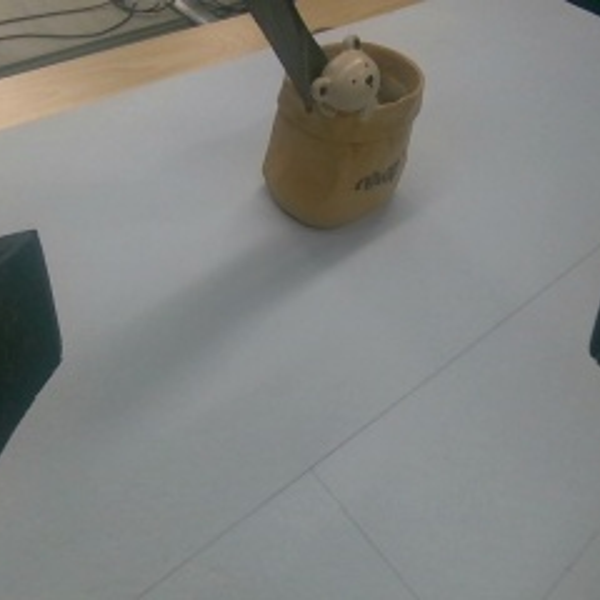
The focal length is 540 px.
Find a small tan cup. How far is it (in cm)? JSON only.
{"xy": [336, 158], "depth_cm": 28.2}
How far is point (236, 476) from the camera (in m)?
0.224
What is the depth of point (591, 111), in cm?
43.6
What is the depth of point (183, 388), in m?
0.247
